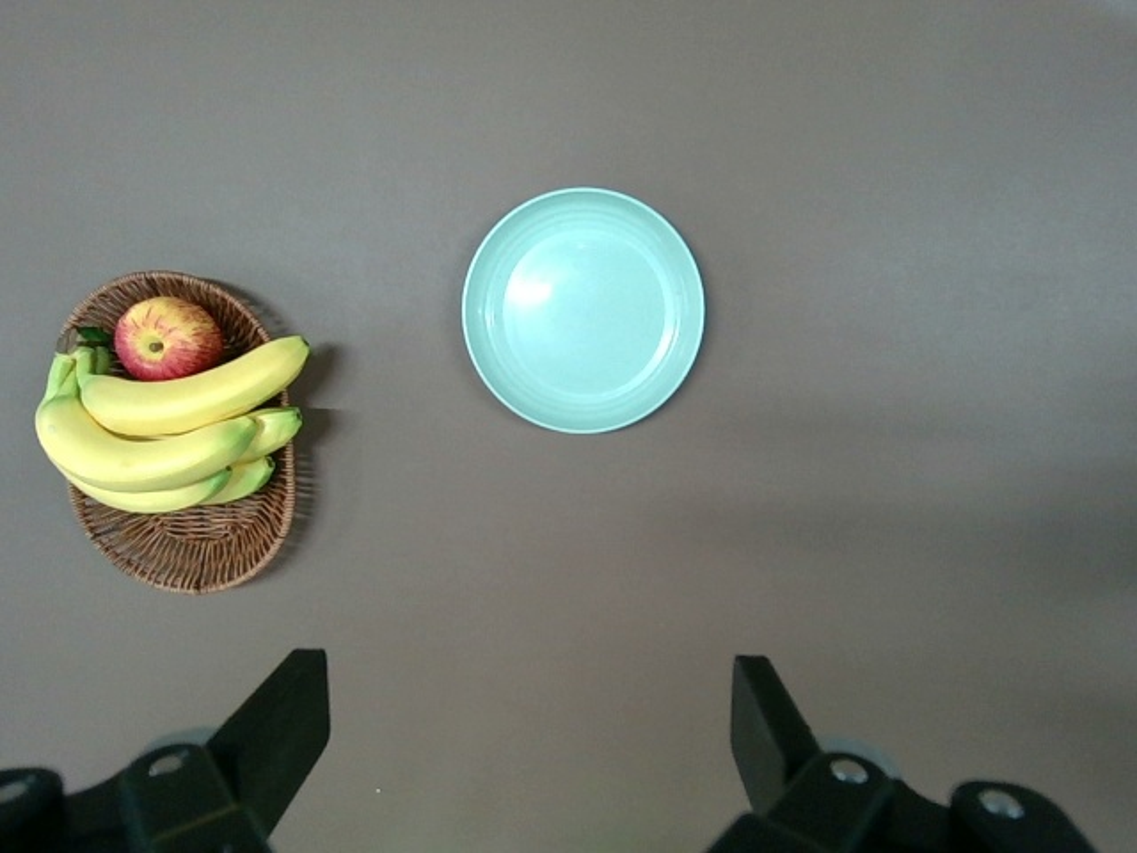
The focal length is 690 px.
If both were moved onto an empty tray, which would take up less of its surface, the red-yellow apple or the plate located at [581, 297]? Answer: The red-yellow apple.
Is the statement that the plate located at [581, 297] outsizes the red-yellow apple in real life untrue? Answer: No.
If this photo were cropped to just its left half, would most of the red-yellow apple survive the crop? Answer: Yes.
Which image direction, left or right, takes a centred tool away from the red-yellow apple? Answer: Right.
